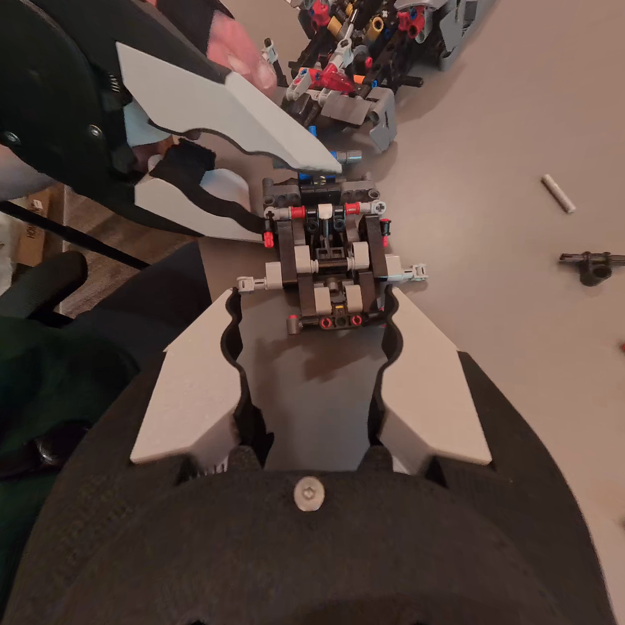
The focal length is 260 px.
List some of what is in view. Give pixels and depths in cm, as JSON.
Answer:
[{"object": "grey table", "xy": [490, 142], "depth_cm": 15.6}]

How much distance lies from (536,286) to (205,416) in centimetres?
15.6

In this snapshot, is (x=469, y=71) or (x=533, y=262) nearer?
(x=533, y=262)

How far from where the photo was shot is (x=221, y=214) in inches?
6.25

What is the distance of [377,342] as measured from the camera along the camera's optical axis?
14.9cm

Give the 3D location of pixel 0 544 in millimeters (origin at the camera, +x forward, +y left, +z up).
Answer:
(142, 169, -125)

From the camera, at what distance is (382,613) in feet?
0.121

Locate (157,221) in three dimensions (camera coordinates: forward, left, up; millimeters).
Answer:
(163, 96, 56)

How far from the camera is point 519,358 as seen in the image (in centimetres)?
12.4

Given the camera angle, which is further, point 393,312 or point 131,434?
point 393,312

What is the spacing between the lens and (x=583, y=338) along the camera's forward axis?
118mm

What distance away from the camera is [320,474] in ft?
0.172

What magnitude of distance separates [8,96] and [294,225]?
0.132 m

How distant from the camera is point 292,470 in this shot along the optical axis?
0.148m

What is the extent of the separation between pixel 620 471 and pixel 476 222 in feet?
0.410

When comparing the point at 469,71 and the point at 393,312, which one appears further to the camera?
the point at 469,71

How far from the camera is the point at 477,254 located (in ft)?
0.469

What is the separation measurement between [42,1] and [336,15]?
17.3 centimetres
